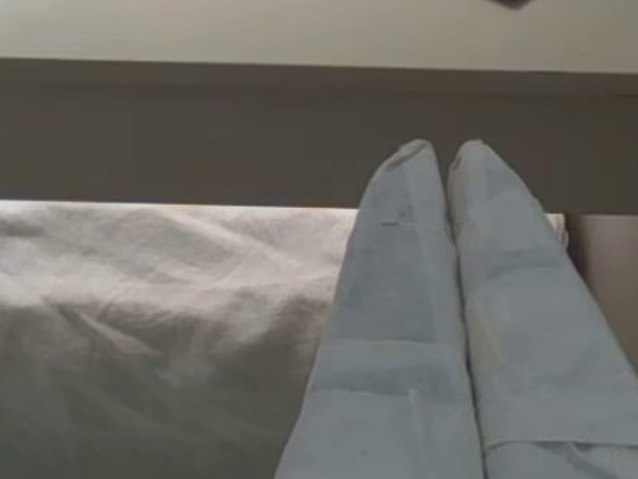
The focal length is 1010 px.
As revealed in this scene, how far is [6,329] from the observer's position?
34.56 inches

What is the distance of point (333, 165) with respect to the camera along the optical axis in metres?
0.590

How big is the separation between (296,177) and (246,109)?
0.181 feet

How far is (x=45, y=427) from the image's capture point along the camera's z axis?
903mm

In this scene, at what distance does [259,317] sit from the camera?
2.811 ft

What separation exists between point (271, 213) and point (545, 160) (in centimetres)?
36.7

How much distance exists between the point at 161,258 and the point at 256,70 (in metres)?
0.375

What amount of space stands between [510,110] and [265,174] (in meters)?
0.147

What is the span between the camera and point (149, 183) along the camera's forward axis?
1.988 ft

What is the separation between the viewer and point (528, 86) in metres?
0.550

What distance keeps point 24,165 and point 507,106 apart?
0.929 feet

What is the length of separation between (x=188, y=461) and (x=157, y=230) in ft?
0.678

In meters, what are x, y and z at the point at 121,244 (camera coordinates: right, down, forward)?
(-0.175, 0.004, 0.901)

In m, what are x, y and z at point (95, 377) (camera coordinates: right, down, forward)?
(-0.194, 0.119, 0.881)

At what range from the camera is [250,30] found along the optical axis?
1.888 ft

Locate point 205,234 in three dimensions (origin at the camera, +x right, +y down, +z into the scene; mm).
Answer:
(-101, -5, 899)

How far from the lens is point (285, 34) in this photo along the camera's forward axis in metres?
0.572

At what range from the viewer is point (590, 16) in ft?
1.939
